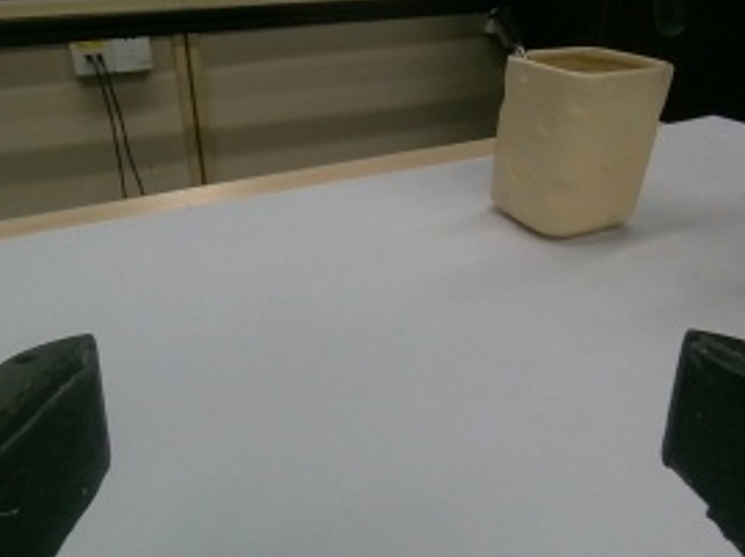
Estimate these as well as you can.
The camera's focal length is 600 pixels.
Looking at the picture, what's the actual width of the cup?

9.6 centimetres

